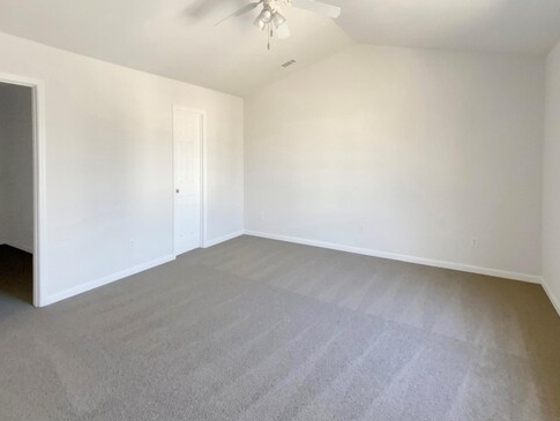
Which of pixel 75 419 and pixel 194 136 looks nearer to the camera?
pixel 75 419

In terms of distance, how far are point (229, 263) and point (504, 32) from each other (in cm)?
409

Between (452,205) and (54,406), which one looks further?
(452,205)

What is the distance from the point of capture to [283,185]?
20.1 ft

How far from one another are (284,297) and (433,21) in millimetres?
3238

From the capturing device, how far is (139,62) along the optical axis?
395 cm

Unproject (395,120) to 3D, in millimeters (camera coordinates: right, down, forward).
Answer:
(1653, -1302, 5050)

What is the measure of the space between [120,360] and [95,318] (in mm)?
825

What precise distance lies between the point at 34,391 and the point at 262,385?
1.47m

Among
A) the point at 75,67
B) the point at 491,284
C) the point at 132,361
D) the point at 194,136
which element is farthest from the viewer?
the point at 194,136

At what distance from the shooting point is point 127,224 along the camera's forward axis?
4.23 metres

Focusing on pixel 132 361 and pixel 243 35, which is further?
pixel 243 35

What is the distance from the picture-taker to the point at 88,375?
7.49ft

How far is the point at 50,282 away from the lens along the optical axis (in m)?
3.36

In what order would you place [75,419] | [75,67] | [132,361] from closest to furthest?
1. [75,419]
2. [132,361]
3. [75,67]

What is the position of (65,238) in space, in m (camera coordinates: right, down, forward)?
(-2.28, 0.29, 3.48)

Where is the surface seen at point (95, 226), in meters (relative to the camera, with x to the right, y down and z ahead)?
(-2.14, 0.19, 3.81)

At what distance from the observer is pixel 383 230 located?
5.29 m

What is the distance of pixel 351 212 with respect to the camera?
552 cm

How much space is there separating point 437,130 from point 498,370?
3225mm

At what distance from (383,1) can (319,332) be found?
3.13 m

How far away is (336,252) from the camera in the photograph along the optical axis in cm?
558

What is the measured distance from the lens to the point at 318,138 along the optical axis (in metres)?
5.70
